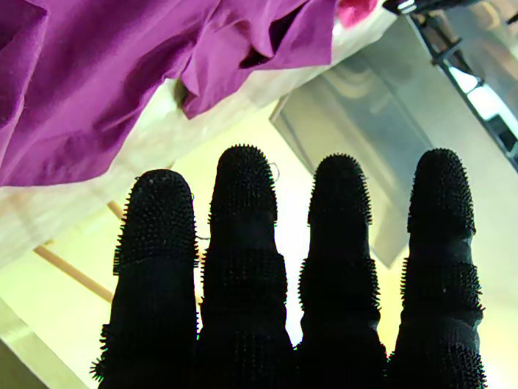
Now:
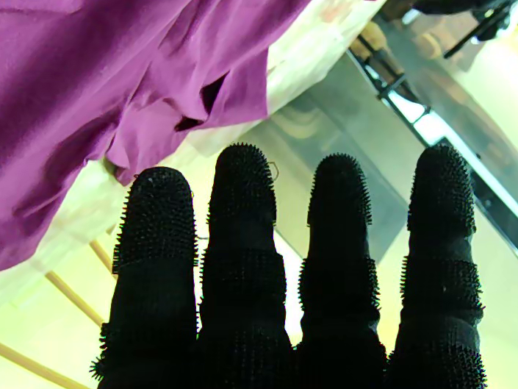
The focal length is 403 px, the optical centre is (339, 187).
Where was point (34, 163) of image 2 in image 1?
[117, 74]
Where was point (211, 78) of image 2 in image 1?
[282, 11]
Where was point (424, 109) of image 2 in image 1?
[477, 81]
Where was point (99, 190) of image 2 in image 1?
[164, 121]
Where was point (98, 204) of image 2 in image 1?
[161, 136]
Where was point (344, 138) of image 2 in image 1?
[394, 102]
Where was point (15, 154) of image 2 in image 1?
[108, 52]
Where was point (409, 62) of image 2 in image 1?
[464, 32]
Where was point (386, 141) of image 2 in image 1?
[436, 109]
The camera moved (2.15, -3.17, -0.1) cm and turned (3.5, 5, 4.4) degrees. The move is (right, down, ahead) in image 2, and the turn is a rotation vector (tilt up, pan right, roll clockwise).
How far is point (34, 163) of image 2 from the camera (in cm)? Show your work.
Same point in image 1: (117, 74)
Lens distortion: small
With the camera's turn undone = (117, 74) rotated by (-3.5, -5, -4.4) degrees = (65, 114)
Parallax in y = 114 − 163 = -49 px
Pixels from centre = 114 − 187 = -73 px
Depth = (focal length × move down − pixels from centre × move ahead) ÷ parallax = (403 × (-3.17) − (-73) × (-0.1)) ÷ (-49) = (-1277.51 − 7.3) ÷ (-49) = -1284.81 ÷ (-49) = 26.2 cm
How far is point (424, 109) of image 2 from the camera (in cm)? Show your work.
Same point in image 1: (477, 81)
Lens distortion: small
With the camera's turn undone = (477, 81) rotated by (-3.5, -5, -4.4) degrees = (430, 101)
Parallax in y = 101 − 109 = -8 px, too small to triangulate
Depth ≈ 149.9 cm
